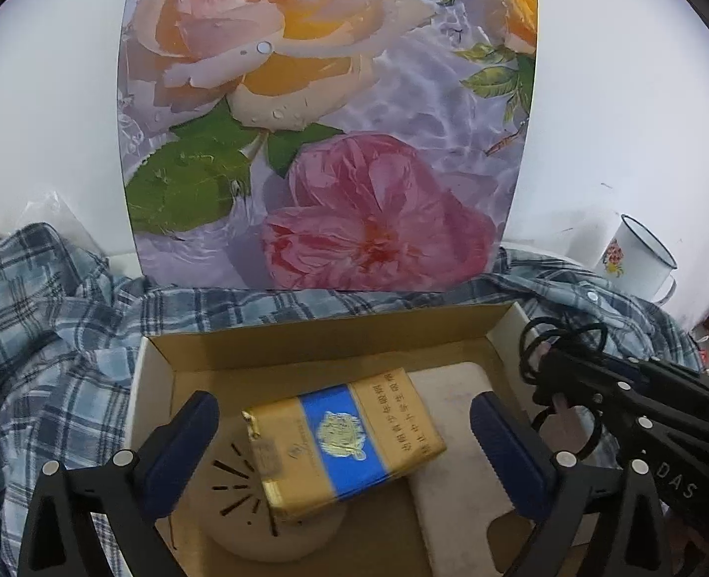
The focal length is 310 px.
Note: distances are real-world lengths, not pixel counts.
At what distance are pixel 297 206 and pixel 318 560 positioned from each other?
0.682 ft

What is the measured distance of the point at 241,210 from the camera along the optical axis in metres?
0.190

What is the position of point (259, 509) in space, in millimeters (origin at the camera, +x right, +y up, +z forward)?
(-42, -99, 105)

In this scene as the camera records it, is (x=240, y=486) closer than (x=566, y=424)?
Yes

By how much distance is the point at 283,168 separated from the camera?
17.9 centimetres

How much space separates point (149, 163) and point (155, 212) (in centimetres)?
3.6

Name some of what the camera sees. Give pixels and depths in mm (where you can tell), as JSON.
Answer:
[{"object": "floral board", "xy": [326, 120], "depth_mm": 166}, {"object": "cardboard box", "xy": [296, 340], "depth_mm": 164}, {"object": "enamel mug", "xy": [637, 259]}, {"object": "round beige disc", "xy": [256, 531], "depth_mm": 98}, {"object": "white phone case", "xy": [459, 541], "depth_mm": 106}]

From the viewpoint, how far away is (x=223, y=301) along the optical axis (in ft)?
0.652

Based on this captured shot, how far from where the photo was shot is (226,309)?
19.3 cm

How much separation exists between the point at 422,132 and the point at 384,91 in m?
0.036

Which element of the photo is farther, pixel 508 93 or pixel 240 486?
pixel 508 93

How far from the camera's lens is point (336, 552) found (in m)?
0.106

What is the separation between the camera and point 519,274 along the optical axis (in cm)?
24.8

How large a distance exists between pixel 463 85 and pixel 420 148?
2.21 inches

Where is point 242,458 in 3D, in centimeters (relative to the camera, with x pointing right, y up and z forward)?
(-5.3, -8.1, 12.2)

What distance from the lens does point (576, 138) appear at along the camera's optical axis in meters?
0.241

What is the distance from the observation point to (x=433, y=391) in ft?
0.549

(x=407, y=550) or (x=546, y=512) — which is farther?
(x=407, y=550)
